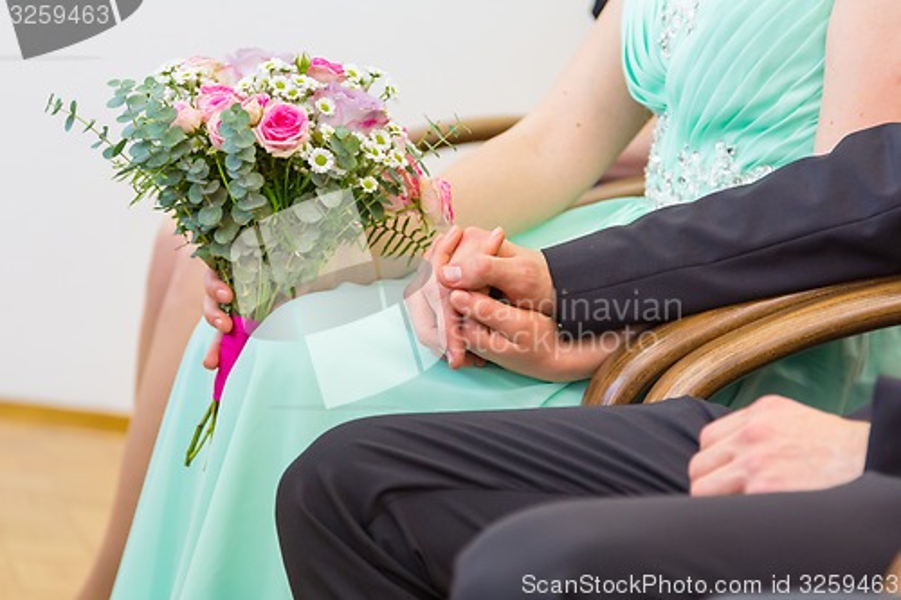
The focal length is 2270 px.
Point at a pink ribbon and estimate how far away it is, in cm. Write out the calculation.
Location: (231, 352)
Opposite edges: (213, 399), (245, 319)
Size in pixels = √((245 − 213)² + (399 − 319)²) = 86 px
Physical size ≈ 6.5 cm
Distance = focal length × physical size / size in pixels = 2270 × 6.5 / 86 = 171.6 cm
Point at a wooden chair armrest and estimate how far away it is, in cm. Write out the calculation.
Location: (674, 346)
Opposite edges: (582, 399), (824, 289)
Size in pixels = √((824 − 582)² + (399 − 289)²) = 266 px
Physical size ≈ 18.9 cm
Distance = focal length × physical size / size in pixels = 2270 × 18.9 / 266 = 161.3 cm
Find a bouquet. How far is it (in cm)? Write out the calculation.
Location: (271, 173)
Opposite edges: (47, 105), (447, 220)
Size in pixels = √((447 − 47)² + (220 − 105)²) = 416 px
Physical size ≈ 29.6 cm
Distance = focal length × physical size / size in pixels = 2270 × 29.6 / 416 = 161.5 cm
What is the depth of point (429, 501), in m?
1.459
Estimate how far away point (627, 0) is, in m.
1.932
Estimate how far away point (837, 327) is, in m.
1.565
